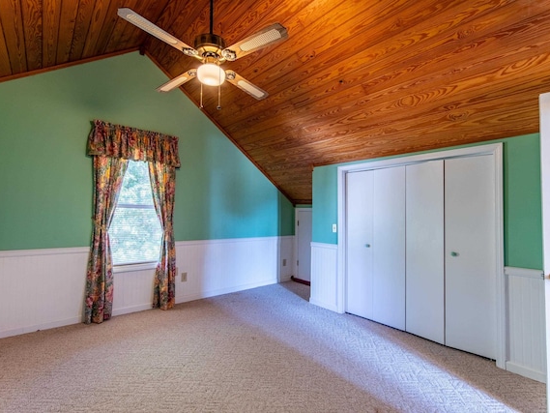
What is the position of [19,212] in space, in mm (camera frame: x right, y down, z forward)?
(-2611, 59, 2861)

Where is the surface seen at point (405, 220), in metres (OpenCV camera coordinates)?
(1.45, 0.15, 3.22)

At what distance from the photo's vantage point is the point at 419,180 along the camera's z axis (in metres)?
3.11

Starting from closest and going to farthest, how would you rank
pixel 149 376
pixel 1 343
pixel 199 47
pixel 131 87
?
pixel 199 47, pixel 149 376, pixel 1 343, pixel 131 87

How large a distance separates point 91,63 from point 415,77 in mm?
3443

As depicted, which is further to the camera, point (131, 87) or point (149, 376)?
point (131, 87)

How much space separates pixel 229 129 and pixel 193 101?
63 cm

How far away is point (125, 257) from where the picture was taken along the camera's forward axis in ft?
11.6

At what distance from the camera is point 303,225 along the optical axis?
5.41 metres

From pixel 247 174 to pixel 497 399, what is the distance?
3886 millimetres

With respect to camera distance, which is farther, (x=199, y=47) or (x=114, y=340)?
(x=114, y=340)

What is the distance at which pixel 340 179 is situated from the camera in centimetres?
379

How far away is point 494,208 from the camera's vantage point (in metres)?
2.59

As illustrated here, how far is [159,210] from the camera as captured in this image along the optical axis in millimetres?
3712

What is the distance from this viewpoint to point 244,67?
299 cm

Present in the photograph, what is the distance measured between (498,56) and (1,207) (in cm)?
438

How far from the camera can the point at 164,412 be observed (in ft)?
5.96

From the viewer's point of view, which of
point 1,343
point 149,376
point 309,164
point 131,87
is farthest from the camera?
point 309,164

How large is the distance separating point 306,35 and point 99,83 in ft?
8.28

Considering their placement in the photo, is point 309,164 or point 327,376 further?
point 309,164

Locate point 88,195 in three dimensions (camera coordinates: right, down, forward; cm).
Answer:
(-216, -12, 325)

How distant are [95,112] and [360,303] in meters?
3.95

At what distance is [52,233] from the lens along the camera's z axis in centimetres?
304
